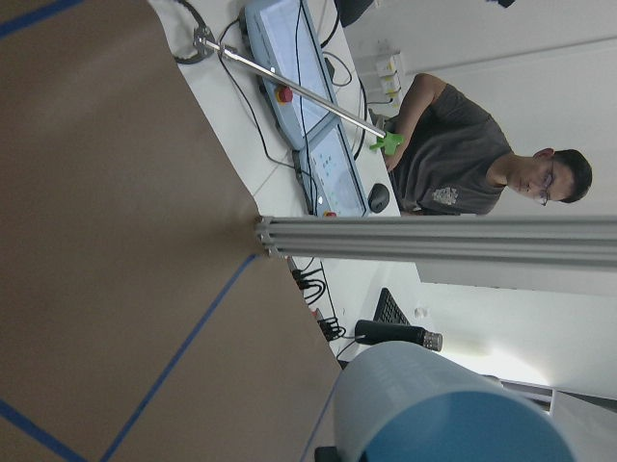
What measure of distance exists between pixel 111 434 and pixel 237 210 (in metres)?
0.33

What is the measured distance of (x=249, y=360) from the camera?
2.252 ft

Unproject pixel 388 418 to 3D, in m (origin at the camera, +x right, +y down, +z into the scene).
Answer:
(0.026, 0.060, 0.146)

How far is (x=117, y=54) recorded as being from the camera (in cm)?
49.0

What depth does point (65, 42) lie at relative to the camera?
1.448ft

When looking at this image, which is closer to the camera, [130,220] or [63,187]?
[63,187]

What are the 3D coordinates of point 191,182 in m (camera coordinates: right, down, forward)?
(-0.153, -0.067, 0.583)

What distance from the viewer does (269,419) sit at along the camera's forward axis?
0.73 metres

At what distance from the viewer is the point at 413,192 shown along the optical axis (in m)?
1.88

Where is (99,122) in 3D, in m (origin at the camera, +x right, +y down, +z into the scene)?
(-0.221, -0.117, 0.474)

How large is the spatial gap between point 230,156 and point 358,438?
70.7 centimetres

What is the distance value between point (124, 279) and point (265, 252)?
0.834 feet

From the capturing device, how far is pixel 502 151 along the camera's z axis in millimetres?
1724

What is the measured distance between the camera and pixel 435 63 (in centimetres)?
238.3

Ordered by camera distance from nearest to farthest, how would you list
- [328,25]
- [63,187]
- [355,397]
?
[355,397] → [63,187] → [328,25]

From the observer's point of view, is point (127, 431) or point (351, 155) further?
point (351, 155)

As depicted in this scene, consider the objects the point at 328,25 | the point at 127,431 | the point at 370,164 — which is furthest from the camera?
the point at 370,164

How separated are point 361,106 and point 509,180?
0.78m

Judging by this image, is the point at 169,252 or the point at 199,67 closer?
the point at 169,252

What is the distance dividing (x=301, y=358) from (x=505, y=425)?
2.166 feet

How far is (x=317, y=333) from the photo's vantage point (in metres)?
0.86

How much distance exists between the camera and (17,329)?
1.335ft

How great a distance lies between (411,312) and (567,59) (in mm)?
1492
